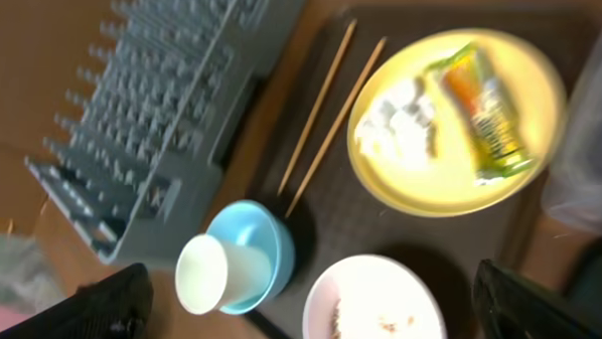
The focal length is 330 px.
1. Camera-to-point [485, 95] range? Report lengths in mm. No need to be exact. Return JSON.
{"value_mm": 290}
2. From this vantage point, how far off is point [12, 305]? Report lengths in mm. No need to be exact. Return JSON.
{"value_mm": 848}
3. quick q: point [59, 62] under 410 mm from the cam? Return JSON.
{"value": false}
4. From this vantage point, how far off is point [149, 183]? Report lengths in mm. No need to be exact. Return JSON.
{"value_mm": 413}
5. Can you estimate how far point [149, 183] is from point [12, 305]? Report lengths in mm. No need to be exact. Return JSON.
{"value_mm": 781}
